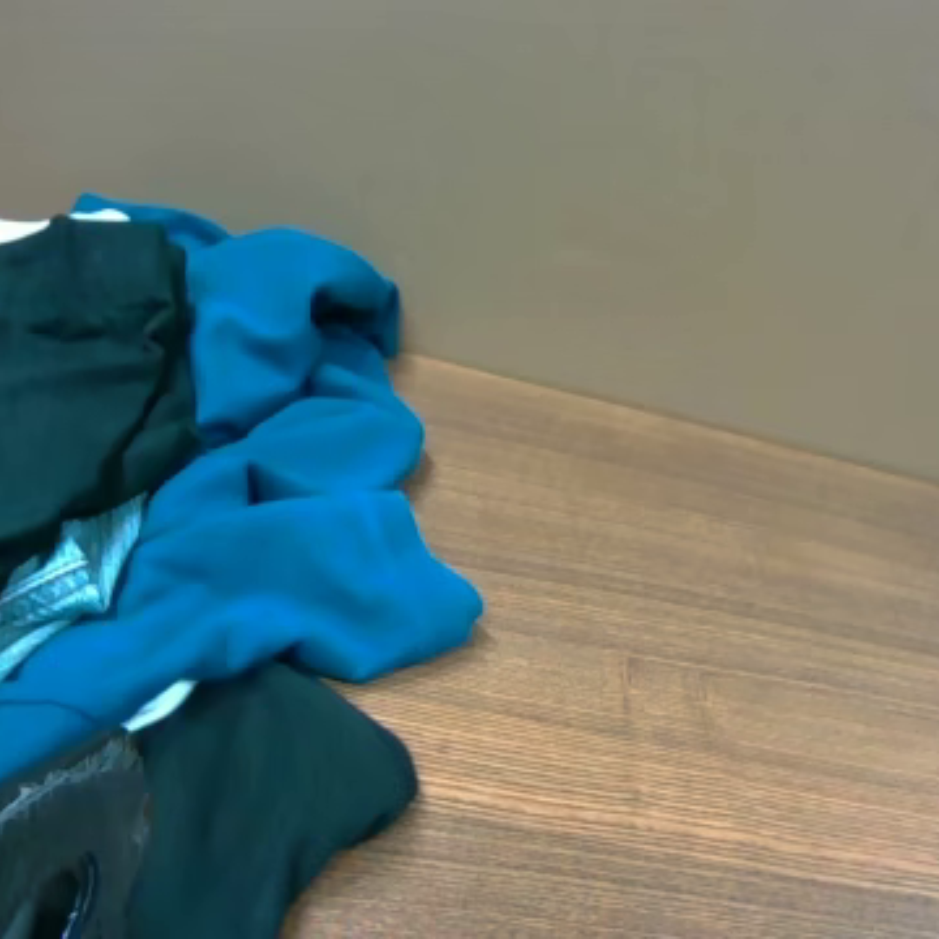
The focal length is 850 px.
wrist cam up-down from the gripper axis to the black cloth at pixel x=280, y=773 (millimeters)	131 down
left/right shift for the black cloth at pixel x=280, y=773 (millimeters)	89 to the left
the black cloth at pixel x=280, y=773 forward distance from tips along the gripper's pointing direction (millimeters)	127
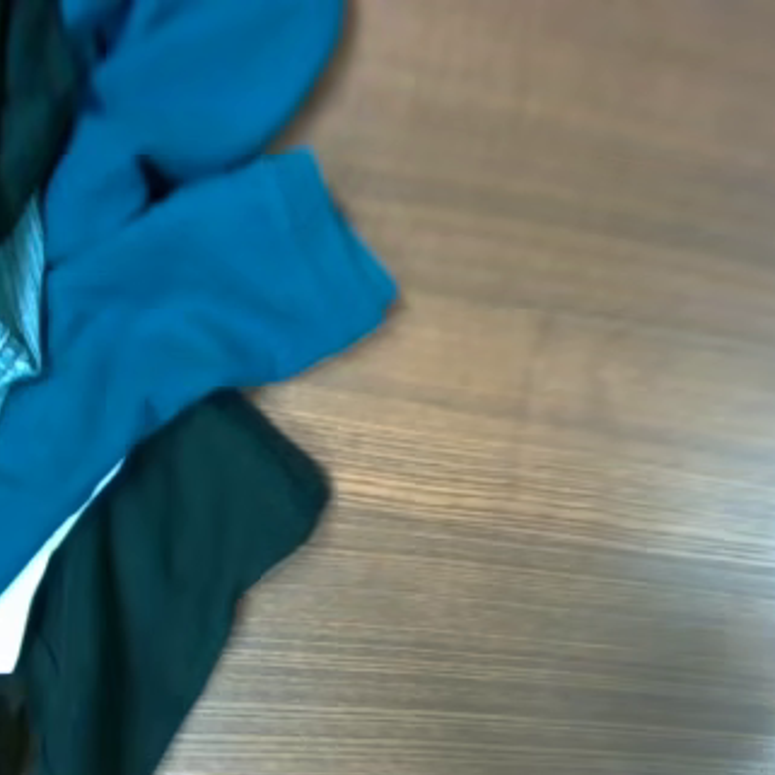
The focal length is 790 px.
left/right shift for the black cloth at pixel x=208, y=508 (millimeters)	83 to the left
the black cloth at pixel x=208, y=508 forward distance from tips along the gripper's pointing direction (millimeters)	197
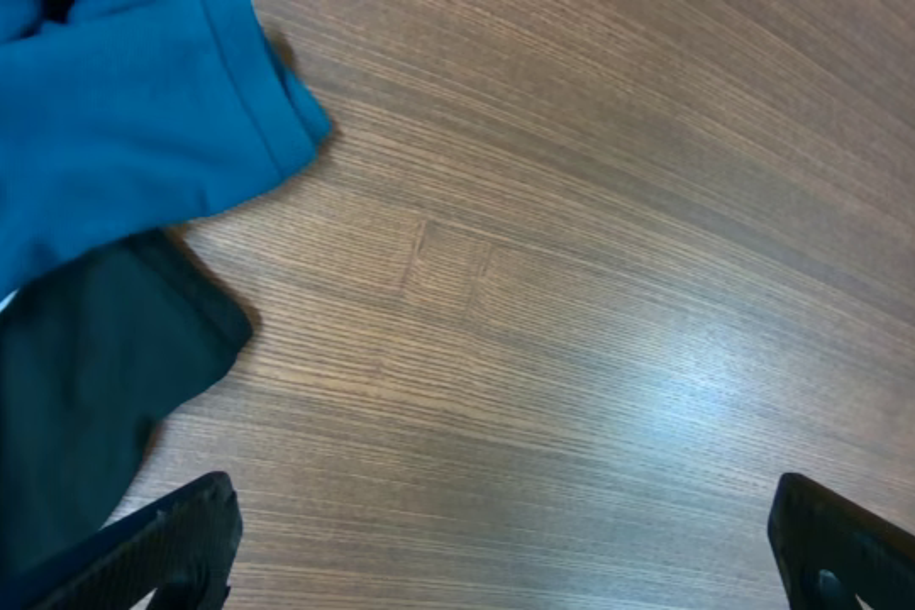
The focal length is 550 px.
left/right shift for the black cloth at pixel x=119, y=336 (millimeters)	157 to the left
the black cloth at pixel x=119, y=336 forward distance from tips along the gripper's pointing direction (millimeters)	121
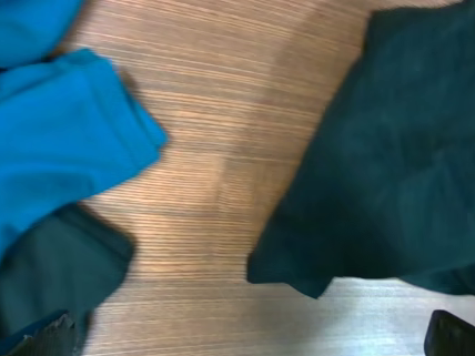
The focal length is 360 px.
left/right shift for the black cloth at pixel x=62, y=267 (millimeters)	128 to the left
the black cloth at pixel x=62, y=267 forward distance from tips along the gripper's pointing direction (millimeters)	124
